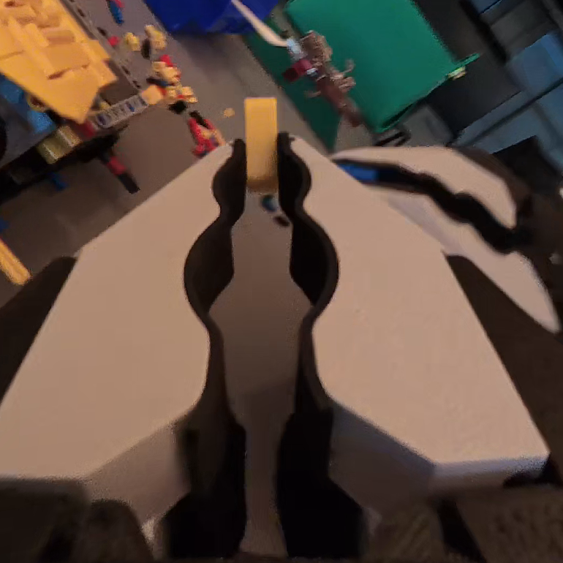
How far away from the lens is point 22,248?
20.9 centimetres

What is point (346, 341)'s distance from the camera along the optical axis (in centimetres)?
8.3

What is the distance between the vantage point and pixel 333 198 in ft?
0.356

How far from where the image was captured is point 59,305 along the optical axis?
8.6cm

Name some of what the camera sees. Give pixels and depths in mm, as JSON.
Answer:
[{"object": "small yellow plastic lego connector", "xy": [262, 134], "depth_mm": 139}]

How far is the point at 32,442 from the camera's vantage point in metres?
0.070

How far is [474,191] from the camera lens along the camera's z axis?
0.675 feet
